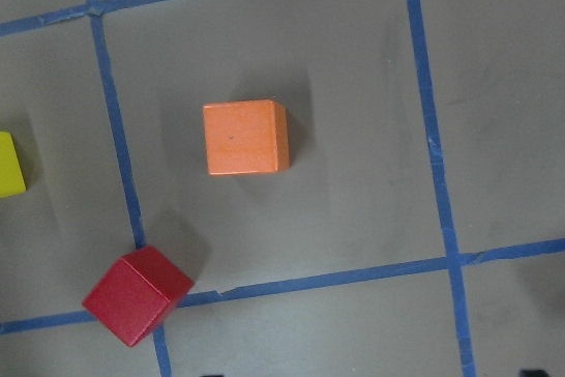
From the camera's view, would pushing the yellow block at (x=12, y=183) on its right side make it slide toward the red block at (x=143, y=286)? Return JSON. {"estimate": "no"}
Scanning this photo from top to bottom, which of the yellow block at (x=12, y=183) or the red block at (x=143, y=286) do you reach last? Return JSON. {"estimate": "the red block"}
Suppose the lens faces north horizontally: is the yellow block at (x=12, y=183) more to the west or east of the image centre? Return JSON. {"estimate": "west"}
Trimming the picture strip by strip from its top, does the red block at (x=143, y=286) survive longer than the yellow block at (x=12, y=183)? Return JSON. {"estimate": "yes"}
